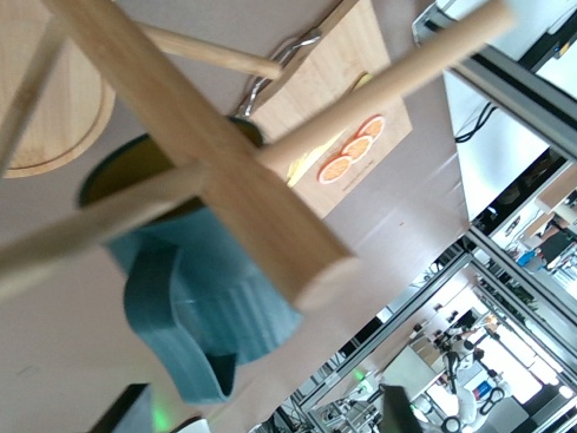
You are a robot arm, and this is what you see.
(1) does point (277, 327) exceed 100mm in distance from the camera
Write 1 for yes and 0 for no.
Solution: 1
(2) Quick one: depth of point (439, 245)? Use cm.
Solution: Roughly 161.2cm from the viewpoint.
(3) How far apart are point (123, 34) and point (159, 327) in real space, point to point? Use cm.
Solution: Straight line: 11.3cm.
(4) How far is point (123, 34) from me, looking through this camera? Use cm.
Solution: Point (123, 34) sits about 18.1cm away.
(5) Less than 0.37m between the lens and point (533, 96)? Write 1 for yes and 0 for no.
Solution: 0
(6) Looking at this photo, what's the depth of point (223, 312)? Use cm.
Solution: The camera is 19.7cm from point (223, 312).
